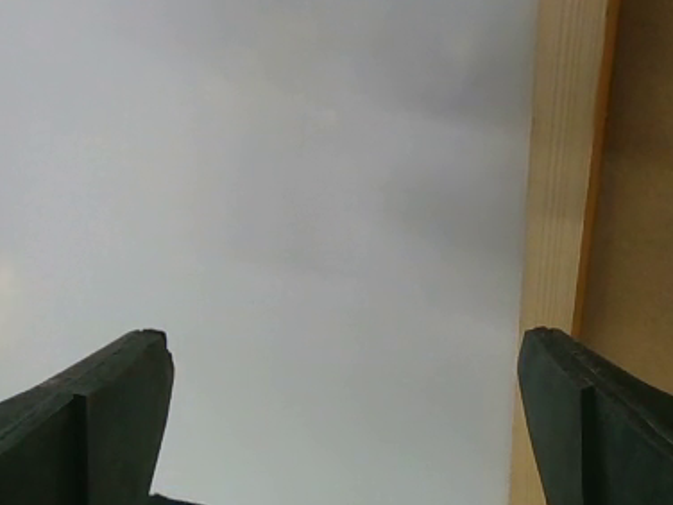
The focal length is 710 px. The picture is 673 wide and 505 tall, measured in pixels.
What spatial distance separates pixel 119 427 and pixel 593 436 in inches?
2.99

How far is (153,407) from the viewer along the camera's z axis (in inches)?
5.43

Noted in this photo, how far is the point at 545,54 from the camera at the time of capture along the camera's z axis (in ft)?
0.54

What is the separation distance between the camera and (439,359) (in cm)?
25.2

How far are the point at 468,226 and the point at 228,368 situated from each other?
0.14m

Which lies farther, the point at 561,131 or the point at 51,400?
the point at 561,131

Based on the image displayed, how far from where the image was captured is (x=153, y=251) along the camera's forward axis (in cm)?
28.3

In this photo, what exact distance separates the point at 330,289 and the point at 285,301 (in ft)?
0.07

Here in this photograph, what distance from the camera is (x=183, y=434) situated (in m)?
0.34

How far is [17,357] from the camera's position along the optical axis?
36.4cm

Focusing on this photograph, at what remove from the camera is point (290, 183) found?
0.784 feet

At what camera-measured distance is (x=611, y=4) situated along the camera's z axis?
0.504ft

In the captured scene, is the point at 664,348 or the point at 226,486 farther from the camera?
the point at 226,486

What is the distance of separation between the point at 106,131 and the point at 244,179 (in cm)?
5.7

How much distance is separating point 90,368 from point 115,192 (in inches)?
6.58

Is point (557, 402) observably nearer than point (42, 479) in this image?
No

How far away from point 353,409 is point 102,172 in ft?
0.44

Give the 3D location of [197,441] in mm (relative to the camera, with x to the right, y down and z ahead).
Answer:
(-66, 90, 340)

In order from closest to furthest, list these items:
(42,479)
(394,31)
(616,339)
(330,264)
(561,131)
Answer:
(42,479)
(561,131)
(394,31)
(616,339)
(330,264)

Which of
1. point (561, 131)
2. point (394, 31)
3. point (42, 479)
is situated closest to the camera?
point (42, 479)

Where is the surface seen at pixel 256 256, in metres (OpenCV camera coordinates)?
(-0.029, 0.002, 0.264)

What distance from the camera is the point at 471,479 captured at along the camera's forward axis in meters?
0.28

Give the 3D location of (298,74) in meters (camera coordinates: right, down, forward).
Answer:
(-0.011, -0.054, 0.214)
